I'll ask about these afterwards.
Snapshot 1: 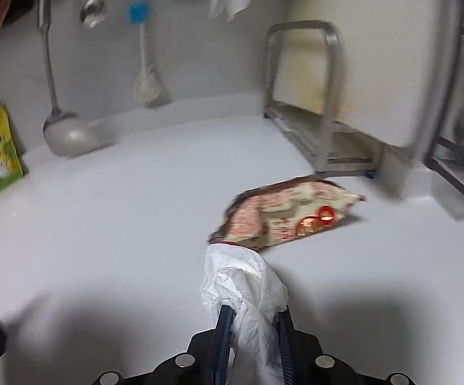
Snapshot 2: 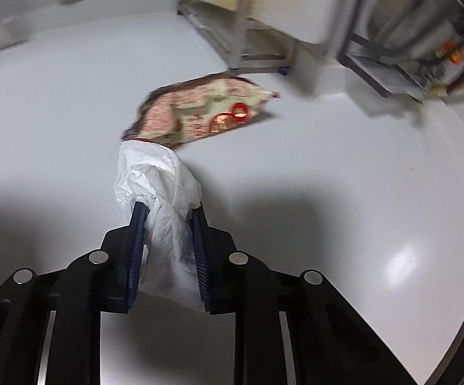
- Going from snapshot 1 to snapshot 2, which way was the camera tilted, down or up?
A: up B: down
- B: down
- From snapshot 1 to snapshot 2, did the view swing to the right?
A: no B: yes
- B: yes
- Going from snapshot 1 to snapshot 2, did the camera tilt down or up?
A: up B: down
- B: down
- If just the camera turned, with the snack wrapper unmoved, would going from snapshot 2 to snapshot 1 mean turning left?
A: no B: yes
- B: yes
